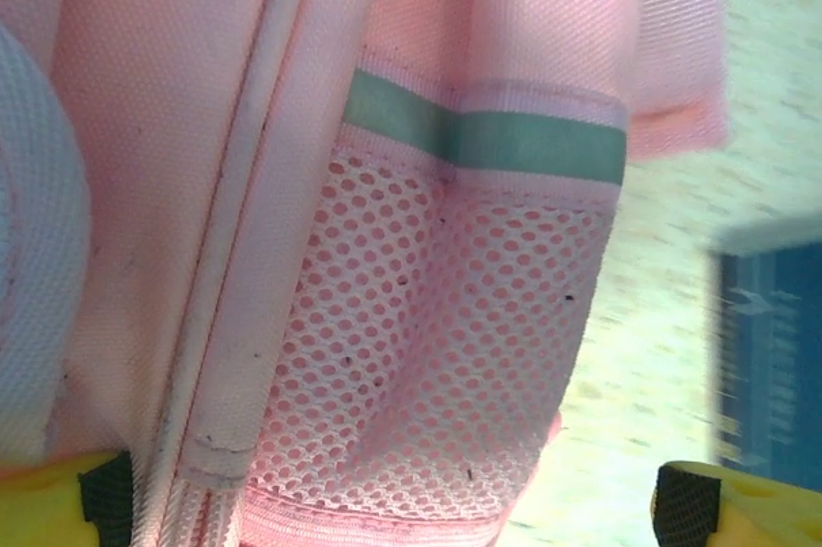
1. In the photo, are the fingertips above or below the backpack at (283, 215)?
Below
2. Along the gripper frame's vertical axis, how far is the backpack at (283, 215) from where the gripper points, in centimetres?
4.4 cm up
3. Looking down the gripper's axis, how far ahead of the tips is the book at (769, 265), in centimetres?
About 8.1 cm
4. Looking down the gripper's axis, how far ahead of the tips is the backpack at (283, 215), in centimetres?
About 1.7 cm
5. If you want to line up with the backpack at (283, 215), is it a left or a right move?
Left
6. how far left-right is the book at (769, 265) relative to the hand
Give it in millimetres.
114 mm right
